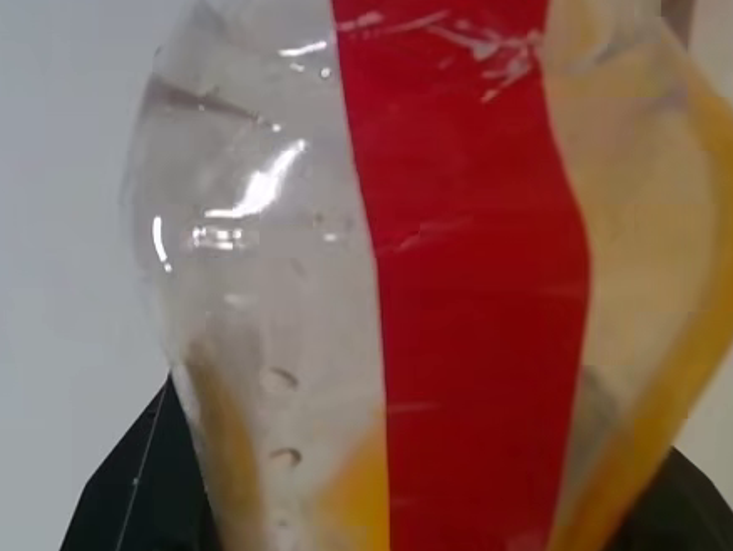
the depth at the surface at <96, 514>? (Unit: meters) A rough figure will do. 0.06 meters
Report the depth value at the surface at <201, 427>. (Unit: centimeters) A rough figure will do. 7 centimeters
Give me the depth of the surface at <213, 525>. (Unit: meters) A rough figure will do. 0.07 meters
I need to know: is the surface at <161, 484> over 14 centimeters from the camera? no
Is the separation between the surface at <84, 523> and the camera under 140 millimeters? yes
